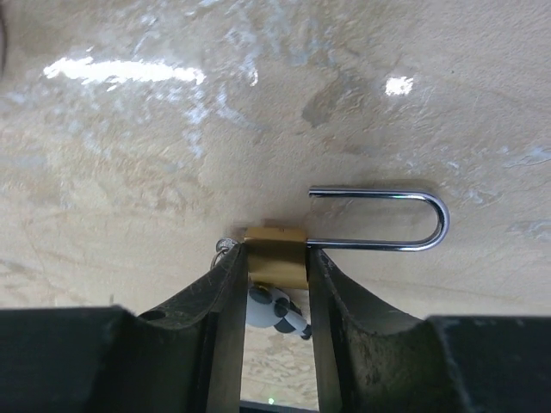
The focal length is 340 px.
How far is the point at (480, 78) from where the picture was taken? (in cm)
About 10.2cm
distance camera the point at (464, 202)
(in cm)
About 13.2cm
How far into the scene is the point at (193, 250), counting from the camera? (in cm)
About 17.2cm
